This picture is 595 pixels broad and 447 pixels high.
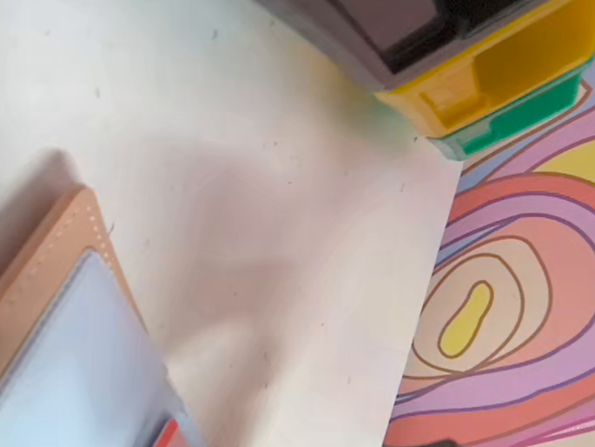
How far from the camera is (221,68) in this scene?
0.16 meters

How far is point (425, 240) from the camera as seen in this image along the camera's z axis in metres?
0.64

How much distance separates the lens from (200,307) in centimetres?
18.5

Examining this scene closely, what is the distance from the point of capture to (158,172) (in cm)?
14.1

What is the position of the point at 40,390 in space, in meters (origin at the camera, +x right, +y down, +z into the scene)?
(-0.049, 0.031, 0.105)

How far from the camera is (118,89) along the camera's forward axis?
0.12 m

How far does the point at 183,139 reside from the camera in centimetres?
14.9

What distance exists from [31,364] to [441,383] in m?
0.76

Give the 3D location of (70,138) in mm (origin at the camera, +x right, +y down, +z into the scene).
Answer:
(-44, -16, 108)

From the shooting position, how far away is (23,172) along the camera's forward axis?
98 mm

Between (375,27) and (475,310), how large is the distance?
0.69 meters

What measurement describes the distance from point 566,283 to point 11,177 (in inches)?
30.40

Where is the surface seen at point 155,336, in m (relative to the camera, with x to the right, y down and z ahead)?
(-0.040, 0.030, 0.163)

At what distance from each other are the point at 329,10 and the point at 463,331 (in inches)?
28.68

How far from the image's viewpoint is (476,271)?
81.3 cm

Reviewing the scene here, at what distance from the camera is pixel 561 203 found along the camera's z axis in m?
0.80

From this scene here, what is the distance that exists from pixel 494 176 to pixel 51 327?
0.76 m

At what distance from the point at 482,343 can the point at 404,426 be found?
0.13 metres
